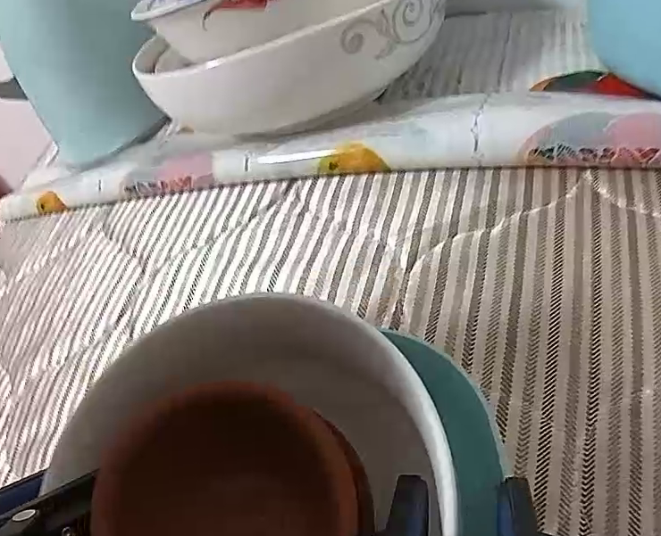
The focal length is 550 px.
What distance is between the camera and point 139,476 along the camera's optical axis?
0.428 feet

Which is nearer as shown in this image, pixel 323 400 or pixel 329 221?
pixel 323 400

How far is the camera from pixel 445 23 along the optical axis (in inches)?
14.76

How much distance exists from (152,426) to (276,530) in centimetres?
4.2

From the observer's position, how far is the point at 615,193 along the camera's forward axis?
8.84 inches

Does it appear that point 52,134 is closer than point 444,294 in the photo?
No

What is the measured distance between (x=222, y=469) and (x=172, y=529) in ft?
0.07

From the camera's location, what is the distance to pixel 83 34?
1.118 ft

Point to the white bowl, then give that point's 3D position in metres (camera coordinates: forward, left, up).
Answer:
[271,334], at (0.141, 0.015, -0.017)

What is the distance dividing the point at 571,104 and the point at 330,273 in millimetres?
137

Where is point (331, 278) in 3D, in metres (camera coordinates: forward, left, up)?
(0.246, -0.001, -0.005)

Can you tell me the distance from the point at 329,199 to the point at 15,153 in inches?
22.96

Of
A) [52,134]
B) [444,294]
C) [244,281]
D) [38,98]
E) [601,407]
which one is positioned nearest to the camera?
[601,407]

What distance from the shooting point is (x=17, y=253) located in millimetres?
386

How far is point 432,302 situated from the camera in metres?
0.22

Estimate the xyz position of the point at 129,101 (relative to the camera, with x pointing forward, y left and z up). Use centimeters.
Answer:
(38.4, 15.5, 12.7)

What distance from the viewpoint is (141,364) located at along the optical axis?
0.15 meters

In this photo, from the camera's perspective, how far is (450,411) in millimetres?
144
